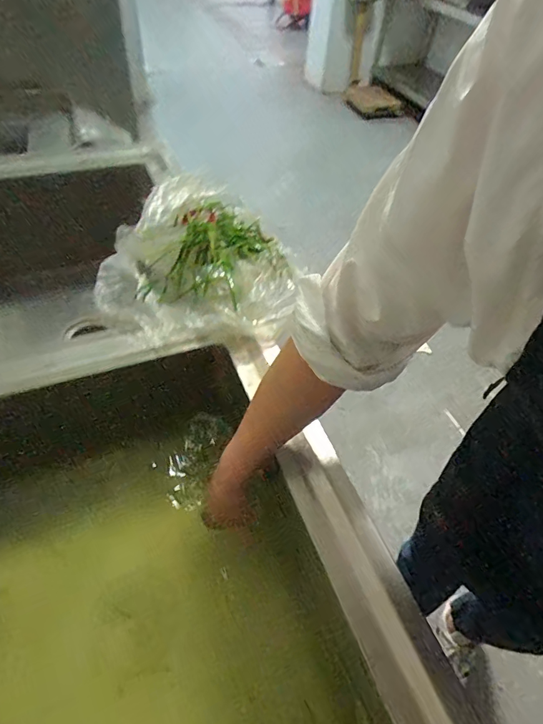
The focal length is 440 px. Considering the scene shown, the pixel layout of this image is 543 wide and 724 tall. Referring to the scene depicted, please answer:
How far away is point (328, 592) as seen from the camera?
59.6 centimetres

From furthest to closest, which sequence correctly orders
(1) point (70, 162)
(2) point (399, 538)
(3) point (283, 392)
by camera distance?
(2) point (399, 538)
(1) point (70, 162)
(3) point (283, 392)

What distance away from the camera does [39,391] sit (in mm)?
569

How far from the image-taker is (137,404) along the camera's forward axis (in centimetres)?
64.7

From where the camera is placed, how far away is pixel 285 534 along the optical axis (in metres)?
0.625

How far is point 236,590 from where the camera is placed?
59.0cm

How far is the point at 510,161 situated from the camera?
0.671 feet

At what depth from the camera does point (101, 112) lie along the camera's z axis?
216.5cm

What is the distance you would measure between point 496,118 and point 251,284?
493mm

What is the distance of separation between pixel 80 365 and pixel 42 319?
0.509 meters

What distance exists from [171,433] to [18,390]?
21.9cm

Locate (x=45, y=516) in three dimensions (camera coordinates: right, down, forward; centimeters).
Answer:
(-30.8, 21.0, 59.2)

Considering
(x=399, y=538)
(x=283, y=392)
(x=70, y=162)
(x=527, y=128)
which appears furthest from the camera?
(x=399, y=538)

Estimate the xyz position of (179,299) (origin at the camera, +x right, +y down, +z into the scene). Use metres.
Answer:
(-0.144, -0.098, 0.682)

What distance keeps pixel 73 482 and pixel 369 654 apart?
17.74 inches

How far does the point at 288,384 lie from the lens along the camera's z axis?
487 millimetres

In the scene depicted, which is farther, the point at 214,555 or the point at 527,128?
the point at 214,555

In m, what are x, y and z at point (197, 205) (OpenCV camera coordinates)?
(-0.147, -0.312, 0.866)

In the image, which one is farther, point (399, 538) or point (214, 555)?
point (399, 538)

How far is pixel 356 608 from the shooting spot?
1.860 feet

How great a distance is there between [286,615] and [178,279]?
516mm

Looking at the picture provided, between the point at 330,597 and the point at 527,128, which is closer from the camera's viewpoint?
the point at 527,128

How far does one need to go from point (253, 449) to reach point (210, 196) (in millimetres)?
594
